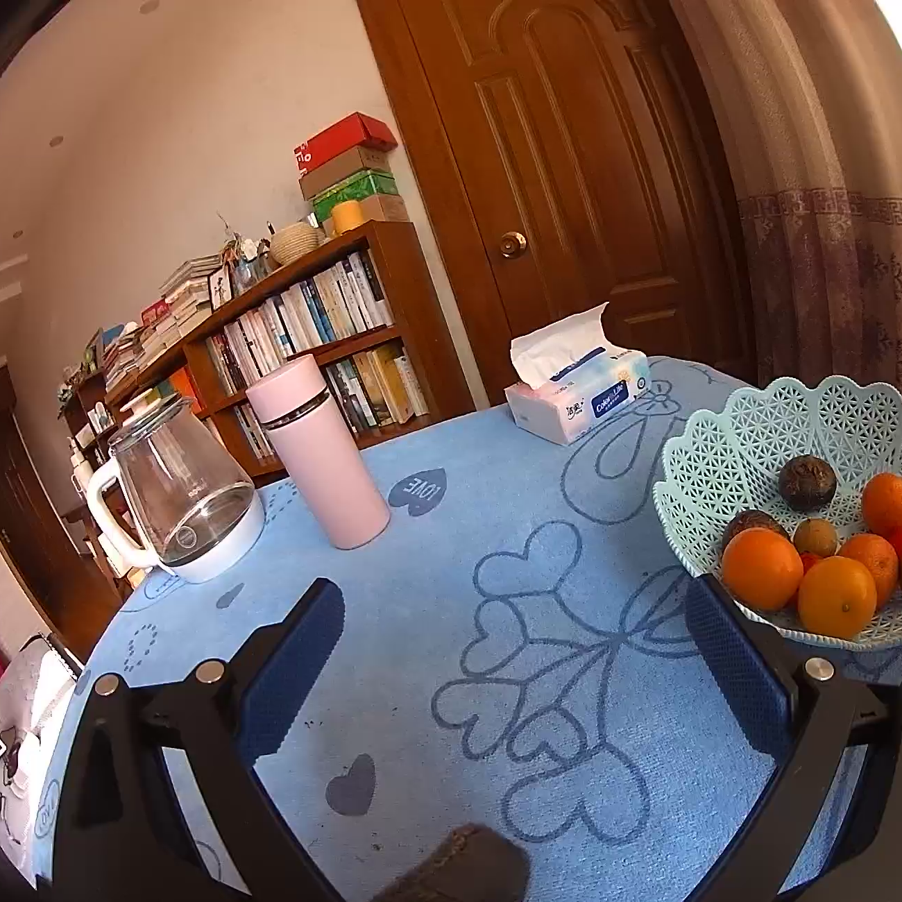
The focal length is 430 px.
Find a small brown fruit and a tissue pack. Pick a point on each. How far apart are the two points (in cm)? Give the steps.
Small brown fruit: at (817, 537), depth ~ 18.2 cm
Tissue pack: at (578, 380), depth ~ 39.7 cm
Difference across the image ~ 15.2 cm
Depth difference = 39.7 - 18.2 = 21.5 cm
Straight-line distance = sqrt(difference across the image**2 + depth difference**2) = sqrt(15.2**2 + 21.5**2) = 26.3 cm
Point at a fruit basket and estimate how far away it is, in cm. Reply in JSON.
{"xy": [724, 465], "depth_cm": 26.2}
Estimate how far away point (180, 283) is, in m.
0.96
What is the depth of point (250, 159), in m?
0.94
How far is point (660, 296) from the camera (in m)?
1.04
